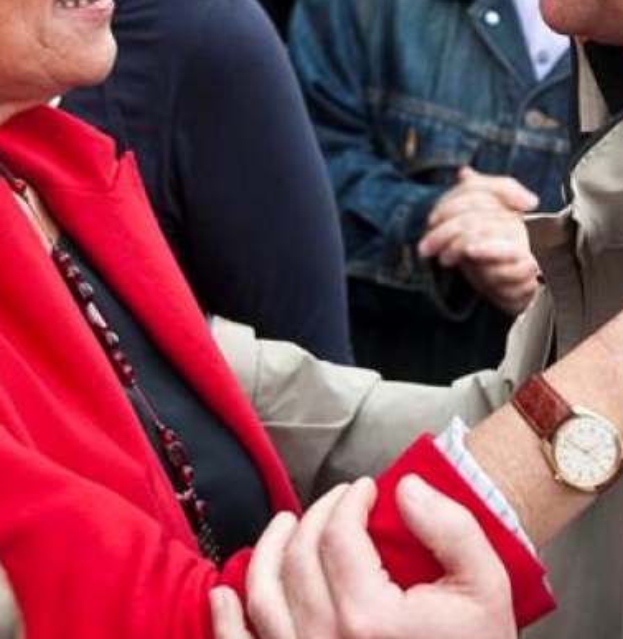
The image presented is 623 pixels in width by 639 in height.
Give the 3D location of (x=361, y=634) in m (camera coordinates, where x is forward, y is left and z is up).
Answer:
(1.42, -0.04, -0.22)

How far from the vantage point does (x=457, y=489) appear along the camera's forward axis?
59.0 inches

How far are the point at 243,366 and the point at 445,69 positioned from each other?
1047 millimetres

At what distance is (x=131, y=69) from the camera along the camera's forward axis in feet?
7.89

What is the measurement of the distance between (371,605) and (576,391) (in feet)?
0.81

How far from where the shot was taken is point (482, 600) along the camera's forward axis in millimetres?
1459

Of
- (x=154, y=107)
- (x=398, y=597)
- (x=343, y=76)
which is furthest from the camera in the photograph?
(x=343, y=76)

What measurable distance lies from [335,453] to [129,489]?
54cm

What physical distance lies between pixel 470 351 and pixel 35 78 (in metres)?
1.45

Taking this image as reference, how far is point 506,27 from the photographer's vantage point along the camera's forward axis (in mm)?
3058

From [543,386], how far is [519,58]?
1551mm

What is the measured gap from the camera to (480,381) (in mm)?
2122

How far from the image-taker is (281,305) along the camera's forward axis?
98.4 inches

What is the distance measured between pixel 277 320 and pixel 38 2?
787 mm

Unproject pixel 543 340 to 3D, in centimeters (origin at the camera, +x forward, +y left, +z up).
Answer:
(193, -22, -2)

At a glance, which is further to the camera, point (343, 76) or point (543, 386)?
point (343, 76)

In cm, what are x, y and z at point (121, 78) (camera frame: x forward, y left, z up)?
(241, 23, 29)

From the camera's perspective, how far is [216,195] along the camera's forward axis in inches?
96.0

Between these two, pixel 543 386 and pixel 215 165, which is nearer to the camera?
pixel 543 386

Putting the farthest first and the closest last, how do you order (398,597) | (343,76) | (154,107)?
1. (343,76)
2. (154,107)
3. (398,597)

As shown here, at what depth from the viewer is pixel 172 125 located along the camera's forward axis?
2.41 m

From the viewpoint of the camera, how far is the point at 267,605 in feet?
4.86
